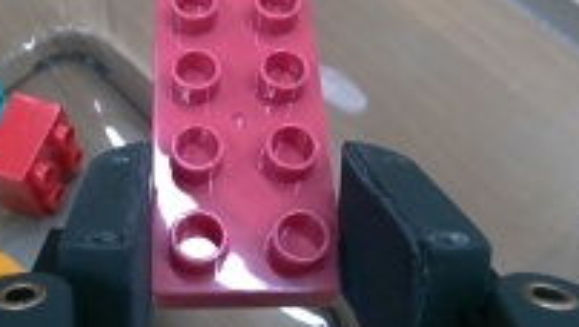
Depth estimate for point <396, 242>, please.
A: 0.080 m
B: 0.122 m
A

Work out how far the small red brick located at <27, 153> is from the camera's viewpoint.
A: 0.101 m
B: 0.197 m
B

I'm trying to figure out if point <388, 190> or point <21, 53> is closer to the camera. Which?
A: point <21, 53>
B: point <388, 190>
B

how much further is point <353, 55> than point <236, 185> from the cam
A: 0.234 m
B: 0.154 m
B

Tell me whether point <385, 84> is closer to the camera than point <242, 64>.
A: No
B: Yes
A

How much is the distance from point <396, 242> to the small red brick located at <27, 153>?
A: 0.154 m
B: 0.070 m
A

